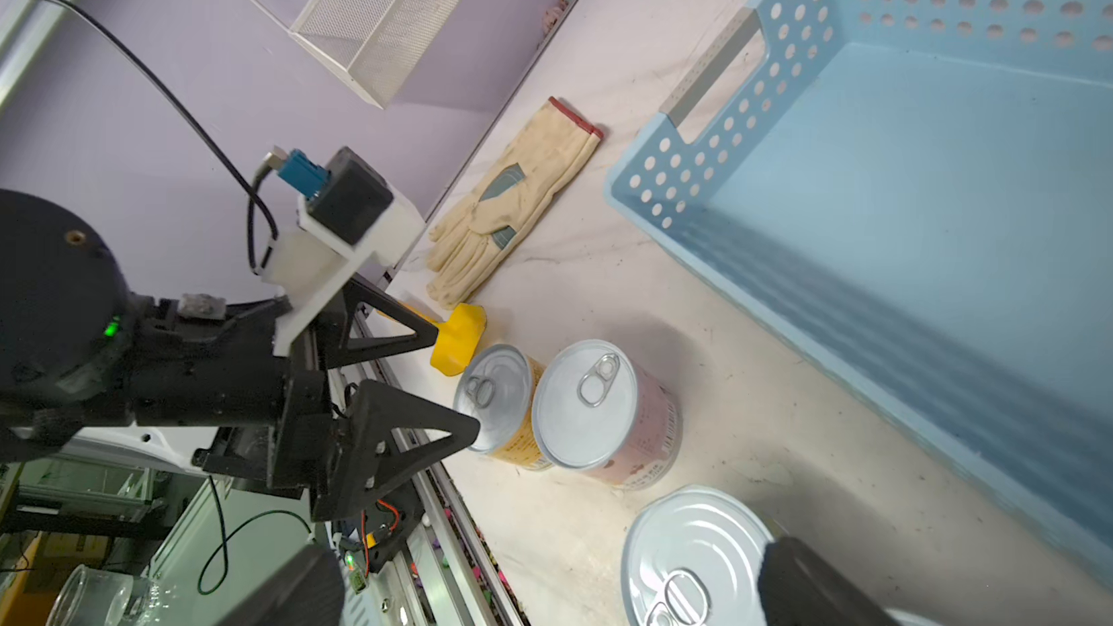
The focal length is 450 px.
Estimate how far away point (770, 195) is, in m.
0.318
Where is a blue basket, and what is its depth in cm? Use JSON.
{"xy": [913, 194], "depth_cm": 26.1}
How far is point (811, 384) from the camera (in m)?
0.257
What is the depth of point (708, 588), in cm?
19.5
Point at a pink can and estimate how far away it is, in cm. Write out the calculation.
Location: (604, 415)
Opposite edges: (537, 387), (679, 438)
Size in pixels = sqrt((679 - 537)^2 + (438 - 387)^2) = 151 px
Real size: about 9.3 cm
Distance = focal length * real size / size in pixels = 450 * 9.3 / 151 = 27.7 cm
